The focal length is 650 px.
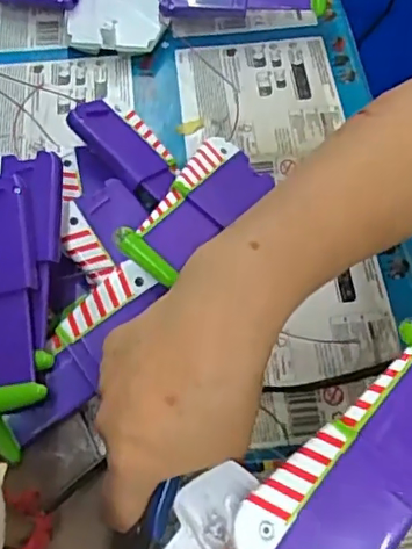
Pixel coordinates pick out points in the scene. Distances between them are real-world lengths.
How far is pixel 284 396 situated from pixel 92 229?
0.468 ft

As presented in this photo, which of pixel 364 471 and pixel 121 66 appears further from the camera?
pixel 121 66

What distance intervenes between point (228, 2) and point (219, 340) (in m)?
0.272

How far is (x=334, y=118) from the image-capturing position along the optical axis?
43.4cm

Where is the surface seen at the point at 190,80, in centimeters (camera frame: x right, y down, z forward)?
(-1.1, -13.8, 44.9)

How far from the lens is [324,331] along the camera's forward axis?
0.391 meters

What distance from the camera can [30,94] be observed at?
42.9cm

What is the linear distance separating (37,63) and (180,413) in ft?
0.968

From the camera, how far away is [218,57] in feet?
1.500

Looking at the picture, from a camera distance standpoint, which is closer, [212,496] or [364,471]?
[364,471]

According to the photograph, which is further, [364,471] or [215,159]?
[215,159]

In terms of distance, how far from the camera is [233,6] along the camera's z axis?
0.440 meters

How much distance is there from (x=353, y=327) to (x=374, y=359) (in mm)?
21

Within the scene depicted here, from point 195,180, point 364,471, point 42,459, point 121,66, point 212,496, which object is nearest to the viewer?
point 364,471

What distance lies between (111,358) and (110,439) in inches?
1.44

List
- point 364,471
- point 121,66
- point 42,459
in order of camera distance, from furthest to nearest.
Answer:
point 121,66 → point 42,459 → point 364,471

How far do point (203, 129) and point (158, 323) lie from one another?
188mm

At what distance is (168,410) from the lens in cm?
27.7

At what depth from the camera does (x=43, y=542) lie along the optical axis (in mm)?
294

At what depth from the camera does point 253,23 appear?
468mm

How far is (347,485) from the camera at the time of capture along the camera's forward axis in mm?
273

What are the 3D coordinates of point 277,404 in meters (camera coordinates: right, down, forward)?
(0.039, 0.070, 0.370)

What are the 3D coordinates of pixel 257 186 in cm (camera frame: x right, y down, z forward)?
(3.1, -5.5, 39.9)
